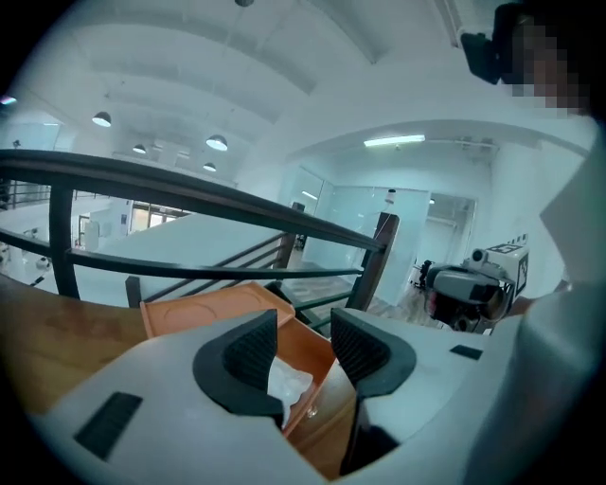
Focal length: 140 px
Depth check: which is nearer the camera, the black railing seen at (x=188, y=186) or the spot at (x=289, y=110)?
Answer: black railing seen at (x=188, y=186)
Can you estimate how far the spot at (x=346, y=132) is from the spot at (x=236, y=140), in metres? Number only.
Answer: 5.49
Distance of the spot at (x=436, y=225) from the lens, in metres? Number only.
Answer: 4.42
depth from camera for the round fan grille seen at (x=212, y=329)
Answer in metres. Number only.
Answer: Not found
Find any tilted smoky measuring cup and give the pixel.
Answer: Tilted smoky measuring cup not found
